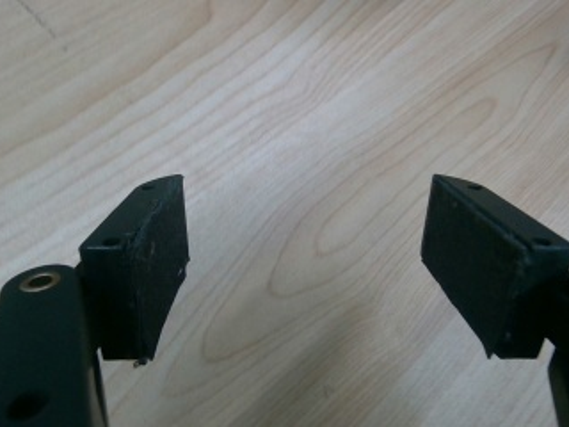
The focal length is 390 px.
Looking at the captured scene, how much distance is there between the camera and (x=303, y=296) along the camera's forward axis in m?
0.133

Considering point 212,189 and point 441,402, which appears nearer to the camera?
point 441,402

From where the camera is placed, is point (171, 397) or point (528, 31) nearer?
point (171, 397)

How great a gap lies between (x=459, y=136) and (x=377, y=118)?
3.4 cm

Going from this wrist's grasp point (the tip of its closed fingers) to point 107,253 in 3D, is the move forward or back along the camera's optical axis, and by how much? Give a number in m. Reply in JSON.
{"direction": "back", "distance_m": 0.042}

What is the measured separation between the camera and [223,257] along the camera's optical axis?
13.8cm

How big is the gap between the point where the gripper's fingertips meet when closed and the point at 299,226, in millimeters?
31

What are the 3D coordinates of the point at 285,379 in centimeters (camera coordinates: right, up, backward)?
(0.0, -5.3, -12.2)

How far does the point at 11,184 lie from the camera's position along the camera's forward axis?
148 millimetres

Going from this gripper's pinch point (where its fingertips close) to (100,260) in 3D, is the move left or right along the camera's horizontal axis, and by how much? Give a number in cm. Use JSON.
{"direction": "left", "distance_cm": 4.2}

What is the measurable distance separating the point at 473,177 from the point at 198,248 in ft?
0.361

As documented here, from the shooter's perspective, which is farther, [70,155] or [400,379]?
[70,155]

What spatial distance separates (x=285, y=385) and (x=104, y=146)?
0.115 meters

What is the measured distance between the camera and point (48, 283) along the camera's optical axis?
0.233 feet

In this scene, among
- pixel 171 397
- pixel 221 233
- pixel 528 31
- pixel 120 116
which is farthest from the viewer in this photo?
pixel 528 31

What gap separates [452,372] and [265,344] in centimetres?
6.0

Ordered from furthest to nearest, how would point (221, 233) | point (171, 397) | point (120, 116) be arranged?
point (120, 116), point (221, 233), point (171, 397)

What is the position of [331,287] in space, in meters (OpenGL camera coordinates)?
(0.016, -0.026, -0.134)

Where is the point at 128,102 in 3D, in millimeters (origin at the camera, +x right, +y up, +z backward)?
(-67, 48, -165)

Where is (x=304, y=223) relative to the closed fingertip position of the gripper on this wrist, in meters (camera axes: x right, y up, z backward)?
(-0.001, -0.002, -0.032)

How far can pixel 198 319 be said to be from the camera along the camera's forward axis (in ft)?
0.422

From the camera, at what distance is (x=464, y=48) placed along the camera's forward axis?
7.04 inches

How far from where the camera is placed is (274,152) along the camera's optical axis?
6.13 inches

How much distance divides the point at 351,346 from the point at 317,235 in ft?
0.130

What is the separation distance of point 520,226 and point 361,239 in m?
0.068

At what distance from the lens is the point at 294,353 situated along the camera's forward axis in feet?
0.410

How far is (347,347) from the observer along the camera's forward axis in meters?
0.126
